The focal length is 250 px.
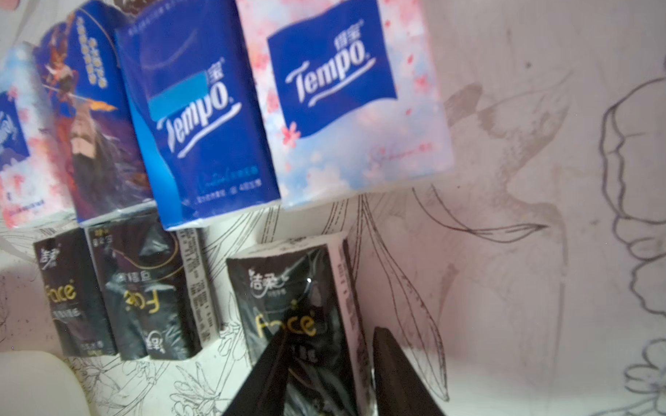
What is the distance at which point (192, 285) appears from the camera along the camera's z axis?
113 mm

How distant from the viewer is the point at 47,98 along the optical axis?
0.357 ft

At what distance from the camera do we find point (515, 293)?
87 mm

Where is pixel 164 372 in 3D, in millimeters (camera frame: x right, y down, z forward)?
(-99, 90, 145)

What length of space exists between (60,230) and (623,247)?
0.822 feet

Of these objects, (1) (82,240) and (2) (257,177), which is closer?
(2) (257,177)

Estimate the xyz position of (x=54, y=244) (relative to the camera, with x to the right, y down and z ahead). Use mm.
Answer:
(-144, 17, 126)

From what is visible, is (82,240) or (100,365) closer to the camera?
(82,240)

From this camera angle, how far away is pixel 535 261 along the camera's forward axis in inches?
3.30

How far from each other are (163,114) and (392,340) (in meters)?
0.11

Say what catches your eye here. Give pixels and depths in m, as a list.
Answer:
- black packet [291,292]: 0.086 m
- packets [201,115]: 0.081 m
- tabletop [518,254]: 0.085 m

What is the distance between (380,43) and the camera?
64mm

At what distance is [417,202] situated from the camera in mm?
92

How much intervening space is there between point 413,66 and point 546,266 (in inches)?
2.98

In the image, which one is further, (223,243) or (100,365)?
(100,365)

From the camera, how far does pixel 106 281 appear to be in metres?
0.12

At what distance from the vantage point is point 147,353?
120mm

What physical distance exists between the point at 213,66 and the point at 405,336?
0.376 feet
